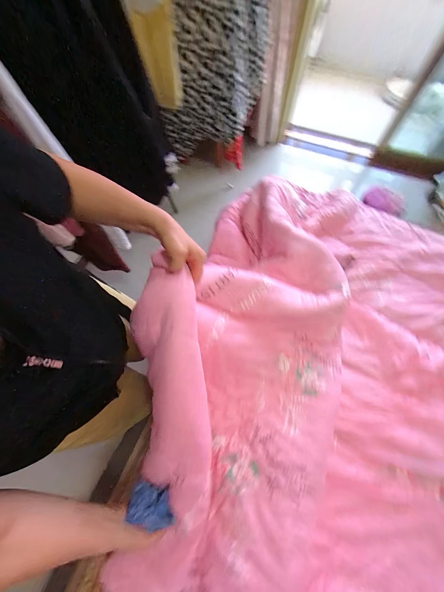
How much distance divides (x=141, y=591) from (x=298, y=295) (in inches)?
28.92

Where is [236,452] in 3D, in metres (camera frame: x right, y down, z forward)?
(0.038, 0.396, 0.570)

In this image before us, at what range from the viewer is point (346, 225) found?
933 millimetres

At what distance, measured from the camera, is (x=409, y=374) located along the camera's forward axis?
2.298 feet

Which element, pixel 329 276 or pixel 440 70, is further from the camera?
pixel 440 70

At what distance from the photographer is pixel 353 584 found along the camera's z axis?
1.730ft

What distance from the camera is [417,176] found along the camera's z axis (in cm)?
171.6

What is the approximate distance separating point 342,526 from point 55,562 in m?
0.638

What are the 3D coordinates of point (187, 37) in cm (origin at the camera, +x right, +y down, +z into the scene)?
(-16.1, -120.9, 105.2)

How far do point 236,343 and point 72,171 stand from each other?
45.3 centimetres

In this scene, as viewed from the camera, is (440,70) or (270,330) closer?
(270,330)

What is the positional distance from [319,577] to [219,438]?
0.376 m

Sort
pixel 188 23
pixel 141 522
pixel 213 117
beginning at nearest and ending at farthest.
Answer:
1. pixel 141 522
2. pixel 188 23
3. pixel 213 117

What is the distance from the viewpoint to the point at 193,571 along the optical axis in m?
0.522

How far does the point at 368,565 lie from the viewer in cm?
54.2

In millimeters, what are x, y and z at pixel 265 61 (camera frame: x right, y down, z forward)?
(218, -1186, 1141)

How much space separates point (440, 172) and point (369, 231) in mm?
1232

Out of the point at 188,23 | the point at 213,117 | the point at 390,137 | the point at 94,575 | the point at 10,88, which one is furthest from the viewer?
the point at 390,137

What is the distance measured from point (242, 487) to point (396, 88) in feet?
8.665

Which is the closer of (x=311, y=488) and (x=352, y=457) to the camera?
(x=311, y=488)

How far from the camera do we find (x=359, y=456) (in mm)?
632

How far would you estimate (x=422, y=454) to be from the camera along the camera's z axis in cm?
60.8

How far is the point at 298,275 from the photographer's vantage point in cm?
71.0
